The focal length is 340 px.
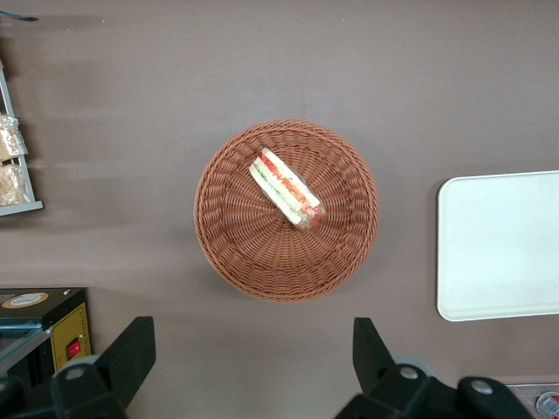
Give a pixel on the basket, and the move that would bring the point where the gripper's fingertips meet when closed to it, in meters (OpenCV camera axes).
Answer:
(227, 253), offset (-0.080, 0.015, 0.412)

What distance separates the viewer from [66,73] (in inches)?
21.76

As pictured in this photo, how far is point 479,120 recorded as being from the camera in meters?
0.57

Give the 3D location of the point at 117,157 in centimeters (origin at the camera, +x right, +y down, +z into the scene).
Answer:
(-28.0, -9.6, 57.5)

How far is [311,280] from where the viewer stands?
579 mm

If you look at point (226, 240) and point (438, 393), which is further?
point (226, 240)

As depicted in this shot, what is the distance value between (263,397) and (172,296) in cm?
26.3

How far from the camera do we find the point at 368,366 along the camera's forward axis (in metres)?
0.12

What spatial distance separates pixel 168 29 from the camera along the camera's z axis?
21.42 inches

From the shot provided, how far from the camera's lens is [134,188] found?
584 mm

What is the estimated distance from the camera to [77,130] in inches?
22.32

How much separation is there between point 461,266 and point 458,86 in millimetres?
313

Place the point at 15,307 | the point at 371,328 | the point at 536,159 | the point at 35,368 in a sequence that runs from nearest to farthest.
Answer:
the point at 371,328 < the point at 35,368 < the point at 15,307 < the point at 536,159

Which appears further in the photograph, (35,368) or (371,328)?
(35,368)

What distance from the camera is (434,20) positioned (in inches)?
21.53

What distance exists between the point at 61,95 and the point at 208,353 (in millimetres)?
516

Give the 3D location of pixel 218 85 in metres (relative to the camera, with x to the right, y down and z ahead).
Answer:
(-0.104, -0.213, 0.558)

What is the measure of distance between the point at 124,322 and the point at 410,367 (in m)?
0.63

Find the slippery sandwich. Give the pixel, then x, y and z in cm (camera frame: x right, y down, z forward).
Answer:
(287, 188), at (0.8, -3.6, 48.5)
